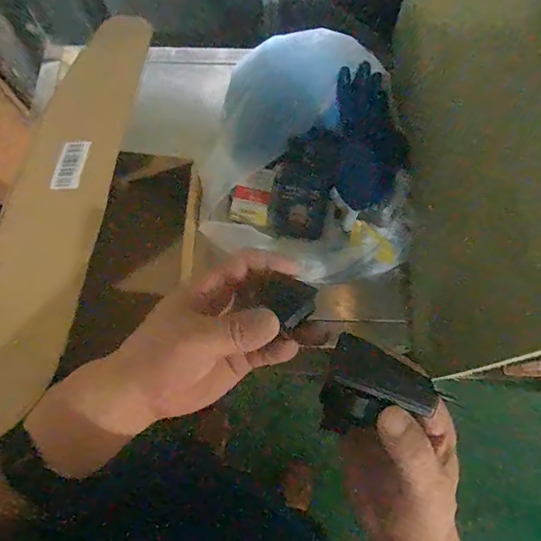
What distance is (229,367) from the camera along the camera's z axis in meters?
0.305

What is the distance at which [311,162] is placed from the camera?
0.646 meters

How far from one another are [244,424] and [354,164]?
0.444 meters

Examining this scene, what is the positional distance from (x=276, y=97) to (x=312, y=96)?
0.186 ft

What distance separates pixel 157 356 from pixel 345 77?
21.17 inches

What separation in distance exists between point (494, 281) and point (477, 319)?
0.057 meters

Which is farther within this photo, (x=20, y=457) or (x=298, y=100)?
(x=298, y=100)

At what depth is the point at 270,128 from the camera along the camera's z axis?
0.644 m

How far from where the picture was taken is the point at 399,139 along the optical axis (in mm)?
619

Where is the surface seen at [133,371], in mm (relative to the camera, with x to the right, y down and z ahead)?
(-98, 72, 292)

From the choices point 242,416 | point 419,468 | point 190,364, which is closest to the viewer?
point 419,468

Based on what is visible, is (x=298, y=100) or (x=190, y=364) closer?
(x=190, y=364)

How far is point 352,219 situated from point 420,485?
442mm

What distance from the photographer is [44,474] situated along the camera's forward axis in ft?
0.960

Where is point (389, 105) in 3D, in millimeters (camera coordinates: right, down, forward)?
(184, -255, 630)

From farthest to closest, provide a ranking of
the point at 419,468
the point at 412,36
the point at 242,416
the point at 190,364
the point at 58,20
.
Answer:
the point at 58,20 → the point at 412,36 → the point at 242,416 → the point at 190,364 → the point at 419,468

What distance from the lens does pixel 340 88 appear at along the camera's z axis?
0.638 m

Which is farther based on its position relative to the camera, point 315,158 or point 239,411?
point 315,158

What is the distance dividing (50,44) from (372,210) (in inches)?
26.51

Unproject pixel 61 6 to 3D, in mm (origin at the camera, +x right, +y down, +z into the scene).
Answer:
(-383, -484, 747)

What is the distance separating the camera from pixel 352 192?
0.638 meters

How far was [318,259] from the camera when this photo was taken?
0.616 m

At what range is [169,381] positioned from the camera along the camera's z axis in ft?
0.950
